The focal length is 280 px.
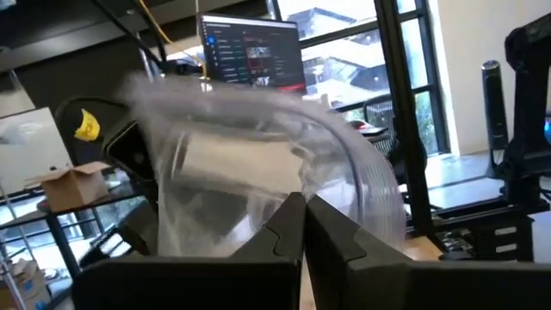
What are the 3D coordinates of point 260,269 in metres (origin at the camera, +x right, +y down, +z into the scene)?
(-0.002, 0.014, 0.034)

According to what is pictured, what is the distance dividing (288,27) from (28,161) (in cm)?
341.7

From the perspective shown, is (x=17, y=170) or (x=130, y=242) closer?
(x=130, y=242)

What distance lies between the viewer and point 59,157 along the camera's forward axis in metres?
3.091

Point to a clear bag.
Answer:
(259,173)

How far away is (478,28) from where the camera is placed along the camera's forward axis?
8.349ft

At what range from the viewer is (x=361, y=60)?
3.042m

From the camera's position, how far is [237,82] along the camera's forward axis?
1038mm

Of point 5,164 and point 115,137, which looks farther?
point 5,164

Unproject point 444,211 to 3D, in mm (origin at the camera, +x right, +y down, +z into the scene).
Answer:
(413, 133, 687)

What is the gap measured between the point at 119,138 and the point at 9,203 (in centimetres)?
400.9

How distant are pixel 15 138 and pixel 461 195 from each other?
14.590ft

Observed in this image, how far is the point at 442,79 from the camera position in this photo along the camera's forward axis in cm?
278.3

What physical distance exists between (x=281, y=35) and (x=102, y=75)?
8.421 ft

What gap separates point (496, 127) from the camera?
91.08 inches

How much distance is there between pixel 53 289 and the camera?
246.2 centimetres

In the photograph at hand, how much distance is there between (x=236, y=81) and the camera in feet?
3.393

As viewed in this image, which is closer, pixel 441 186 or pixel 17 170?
pixel 441 186
